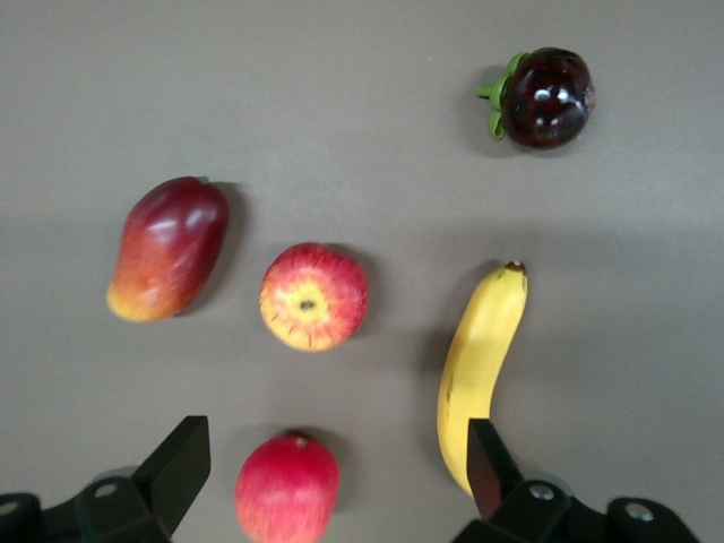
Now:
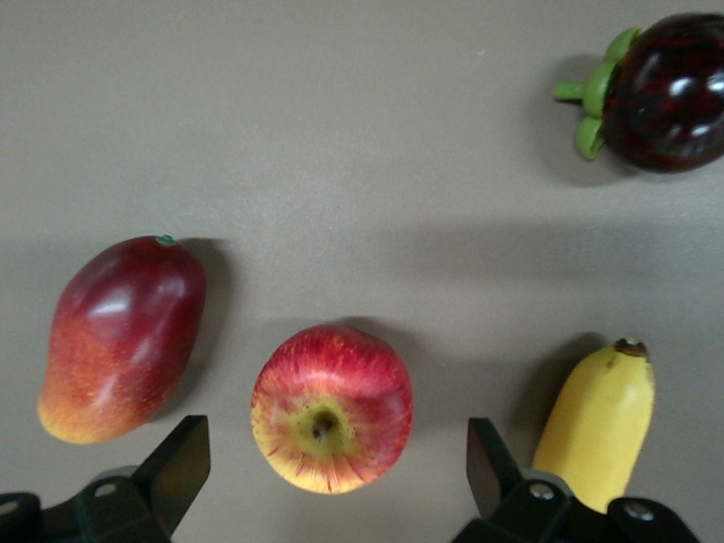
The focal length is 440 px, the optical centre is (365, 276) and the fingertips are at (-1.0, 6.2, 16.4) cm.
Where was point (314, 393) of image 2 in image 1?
[302, 280]
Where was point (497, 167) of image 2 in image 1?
[436, 141]
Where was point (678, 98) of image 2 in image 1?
[537, 102]
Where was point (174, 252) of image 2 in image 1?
[208, 188]
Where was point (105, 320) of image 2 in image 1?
[162, 231]
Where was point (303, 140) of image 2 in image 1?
[302, 115]
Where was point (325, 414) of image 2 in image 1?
[309, 294]
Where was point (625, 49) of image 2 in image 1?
[515, 66]
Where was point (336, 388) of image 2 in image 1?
[317, 276]
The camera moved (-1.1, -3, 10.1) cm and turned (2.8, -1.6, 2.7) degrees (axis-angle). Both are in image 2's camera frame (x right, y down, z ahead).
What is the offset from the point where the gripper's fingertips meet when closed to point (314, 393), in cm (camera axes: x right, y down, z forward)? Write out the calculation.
Match in image 1: (302, 280)
Lens distortion: small
Corrected for the turn = (302, 280) rotated by (-2.8, 1.6, -2.7) degrees = (315, 304)
Shift in y = 304 - 393 = -89 px
Pixels from centre = 304 - 276 = 28 px
Depth = (focal length × move down - pixels from centre × move ahead) / shift = (440 × (-3) - 28 × 10.1) / (-89) = (-1320 - 282.8) / (-89) = -1602.8 / (-89) = 18.0 cm
Right of the camera = (x - centre x) × depth / focal length = (314 - 365) × 18.0 / 440 = -2.1 cm
Down from the camera = (y - centre y) × depth / focal length = (393 - 276) × 18.0 / 440 = 4.8 cm
Offset = (right, down, depth) - fingertips = (-2.1, 4.8, 18.0) - (-1.0, 6.2, 16.4) = (-1.1, -1.4, 1.6) cm
Is that point where the fingertips would close? no
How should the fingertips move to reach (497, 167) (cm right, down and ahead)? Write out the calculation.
Match in image 1: (436, 141)
Lens distortion: small
Corrected for the turn = (436, 141) rotated by (-2.8, 1.6, -2.7) degrees = (442, 160)
Shift in x = 442 - 497 = -55 px
Pixels from centre = 442 - 365 = 77 px
Depth = (focal length × move right - pixels from centre × move ahead) / shift = (440 × (-1.1) - 77 × 10.1) / (-55) = (-484 - 777.7) / (-55) = -1261.7 / (-55) = 22.9 cm
Right of the camera = (x - centre x) × depth / focal length = (497 - 365) × 22.9 / 440 = 6.9 cm
Down from the camera = (y - centre y) × depth / focal length = (167 - 276) × 22.9 / 440 = -5.7 cm
Offset = (right, down, depth) - fingertips = (6.9, -5.7, 22.9) - (-1.0, 6.2, 16.4) = (7.9, -11.9, 6.5) cm
Is that point where the fingertips would close? no
